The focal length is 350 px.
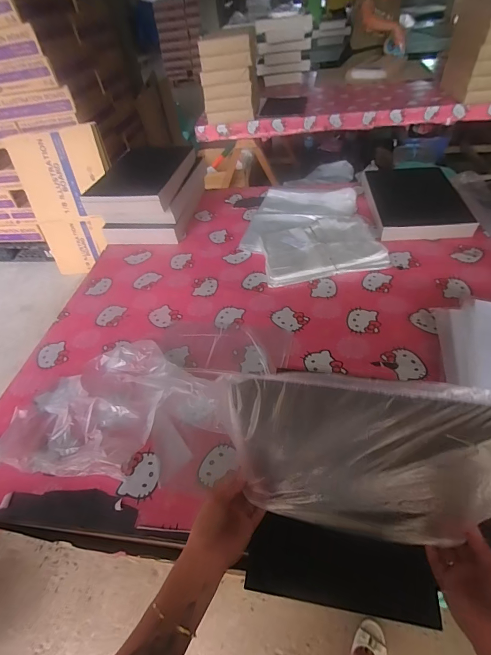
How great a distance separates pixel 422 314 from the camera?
2.720 feet

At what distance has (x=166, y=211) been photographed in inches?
43.70

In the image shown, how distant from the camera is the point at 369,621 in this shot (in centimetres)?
113.9

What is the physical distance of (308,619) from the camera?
1175mm

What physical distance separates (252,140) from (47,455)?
226.2 cm

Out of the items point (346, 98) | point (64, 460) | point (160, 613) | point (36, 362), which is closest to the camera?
point (160, 613)

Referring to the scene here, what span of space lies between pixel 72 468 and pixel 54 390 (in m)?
0.221

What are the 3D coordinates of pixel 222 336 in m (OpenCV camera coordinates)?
(-0.056, 0.022, 0.856)

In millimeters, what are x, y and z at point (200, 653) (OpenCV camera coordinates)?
(-145, 1043, 1119)

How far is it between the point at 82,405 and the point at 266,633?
1.051 m

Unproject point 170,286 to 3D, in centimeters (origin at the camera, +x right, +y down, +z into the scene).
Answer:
(-22.1, -11.9, 102.4)

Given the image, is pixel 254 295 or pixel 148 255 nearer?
pixel 254 295

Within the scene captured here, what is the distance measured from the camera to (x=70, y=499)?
617 millimetres

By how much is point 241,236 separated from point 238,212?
0.162m

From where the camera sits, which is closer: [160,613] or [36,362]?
[160,613]

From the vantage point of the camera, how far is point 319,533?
1.794 feet

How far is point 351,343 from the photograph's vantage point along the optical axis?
2.608 ft

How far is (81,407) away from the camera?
70.3cm

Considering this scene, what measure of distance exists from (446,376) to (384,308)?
25.4 centimetres

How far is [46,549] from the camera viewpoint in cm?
139.6

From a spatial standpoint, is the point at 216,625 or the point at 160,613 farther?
the point at 216,625

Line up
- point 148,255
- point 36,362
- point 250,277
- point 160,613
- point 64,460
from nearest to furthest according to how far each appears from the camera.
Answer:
point 160,613
point 64,460
point 36,362
point 250,277
point 148,255

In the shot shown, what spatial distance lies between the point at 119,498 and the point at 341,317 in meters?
0.606
